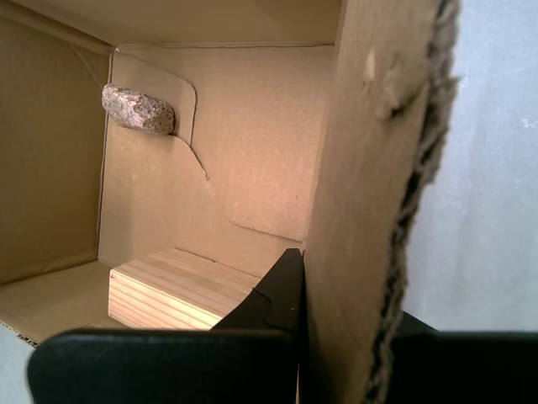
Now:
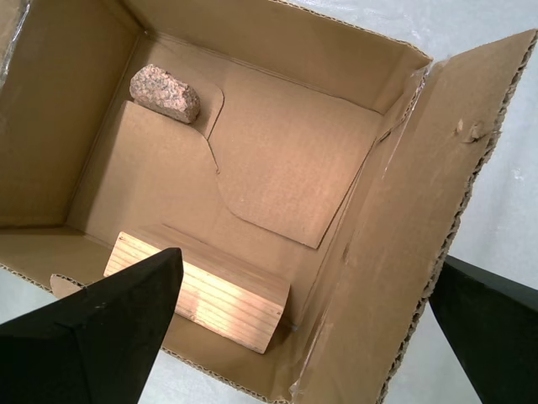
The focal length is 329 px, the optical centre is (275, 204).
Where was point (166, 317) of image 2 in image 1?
on the gripper
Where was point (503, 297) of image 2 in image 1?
on the gripper
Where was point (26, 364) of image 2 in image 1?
on the gripper
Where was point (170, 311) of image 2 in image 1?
on the gripper
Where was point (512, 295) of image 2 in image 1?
on the gripper
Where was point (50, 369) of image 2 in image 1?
on the gripper
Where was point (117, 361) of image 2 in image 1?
on the gripper
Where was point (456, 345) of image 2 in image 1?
on the gripper
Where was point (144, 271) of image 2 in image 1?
on the gripper
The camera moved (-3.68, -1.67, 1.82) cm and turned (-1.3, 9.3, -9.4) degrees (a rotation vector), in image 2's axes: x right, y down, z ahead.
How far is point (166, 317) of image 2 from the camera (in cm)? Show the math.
In image 1: it moves with the camera, so can't triangulate
Estimated depth ~ 9.4 cm
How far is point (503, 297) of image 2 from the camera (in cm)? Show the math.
In image 1: it moves with the camera, so can't triangulate
Estimated depth ~ 7.4 cm
